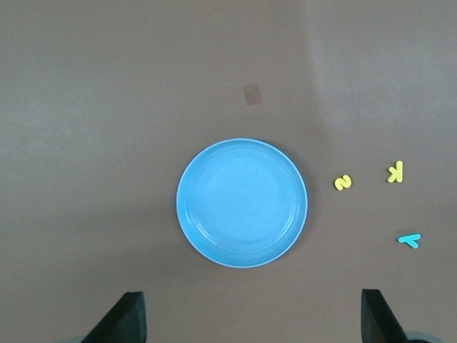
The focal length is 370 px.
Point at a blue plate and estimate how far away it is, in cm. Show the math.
Pixel: (242, 199)
Edges: (177, 203), (307, 203)
Span in the image = 307 - 177 = 130 px
Actual span ~ 19.8 cm
Depth = focal length * actual span / span in the image = 370 * 19.8 / 130 = 56.4 cm
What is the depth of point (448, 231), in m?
0.578
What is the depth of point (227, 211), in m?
0.570
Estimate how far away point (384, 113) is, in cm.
56.8
